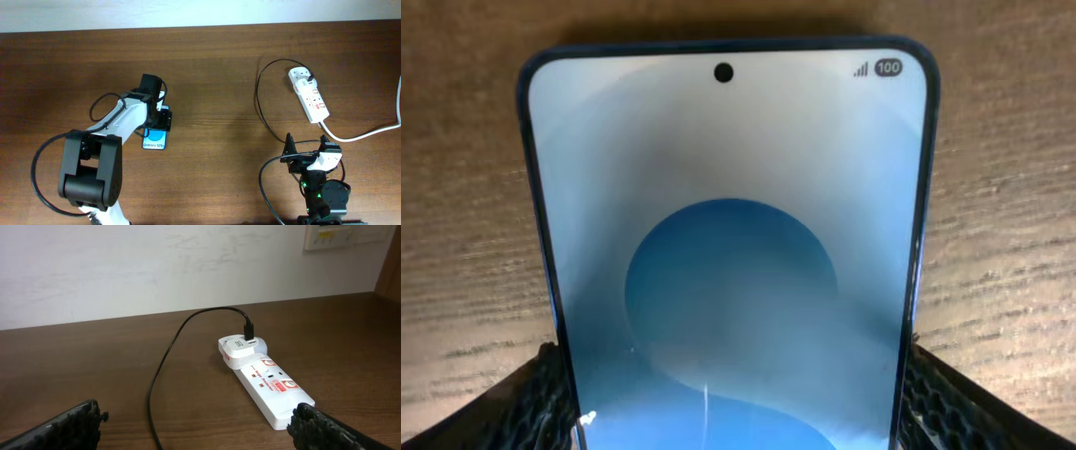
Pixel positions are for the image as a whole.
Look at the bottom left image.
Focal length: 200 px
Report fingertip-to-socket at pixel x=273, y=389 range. 223 millimeters
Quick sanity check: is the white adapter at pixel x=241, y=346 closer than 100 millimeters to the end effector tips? no
